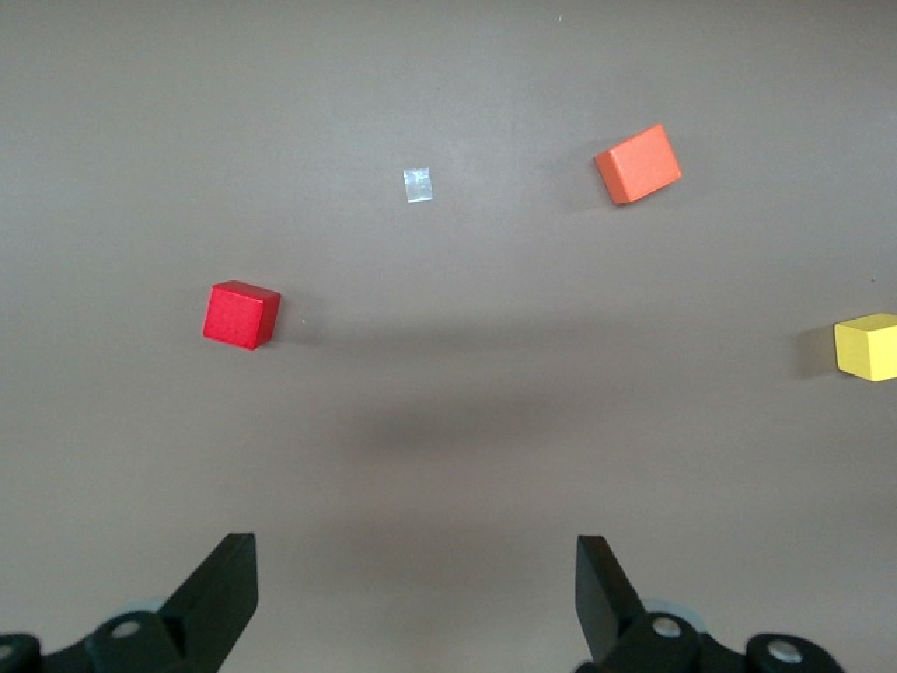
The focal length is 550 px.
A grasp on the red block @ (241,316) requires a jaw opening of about 0.060m.
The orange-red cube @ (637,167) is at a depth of 0.466m.
